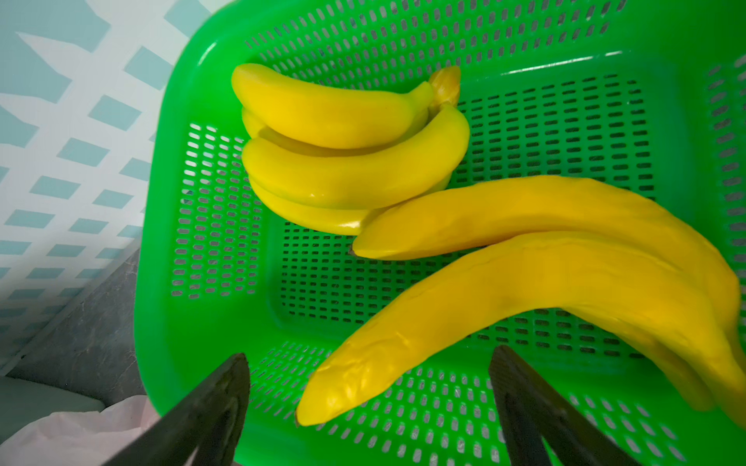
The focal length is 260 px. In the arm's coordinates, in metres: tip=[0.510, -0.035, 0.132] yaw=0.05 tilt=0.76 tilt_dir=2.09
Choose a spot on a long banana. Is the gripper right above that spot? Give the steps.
Long banana: pixel (504, 282)
Spot straight below the gripper: (386, 361)
Gap right in the picture ≈ 0.049 m
Gap up in the picture ≈ 0.031 m
Picture right, in the arm's axes = (cos(yaw), sin(yaw)) = (cos(0.05), sin(0.05)) = (0.999, 0.050)
Picture up, in the arm's axes = (-sin(yaw), cos(yaw)) = (-0.050, 0.999)
Move = gap right * picture right + gap up * picture up = 0.049 * (0.999, 0.050) + 0.031 * (-0.050, 0.999) = (0.047, 0.033) m
New position = tip + move = (0.510, -0.035) + (0.047, 0.033) = (0.557, -0.002) m
Length of the move = sqrt(0.047^2 + 0.033^2) = 0.057 m
Lined up (within 0.02 m)? 0.057 >= 0.02, so no
